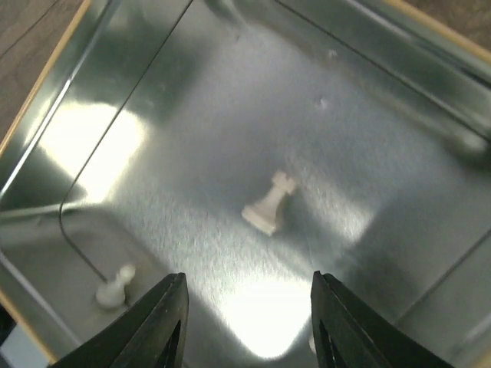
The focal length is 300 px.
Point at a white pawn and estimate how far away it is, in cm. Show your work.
Location: (115, 287)
Opposite edges: (99, 305), (134, 275)
Size in the image = √((134 − 99)² + (305 − 275)²) = 46 px
Actual size ≈ 2.4 cm
Depth = focal length × actual size / size in the image = 300 × 2.4 / 46 = 15.7 cm
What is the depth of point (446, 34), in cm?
8.4
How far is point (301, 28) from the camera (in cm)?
14.6
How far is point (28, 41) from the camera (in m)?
0.199
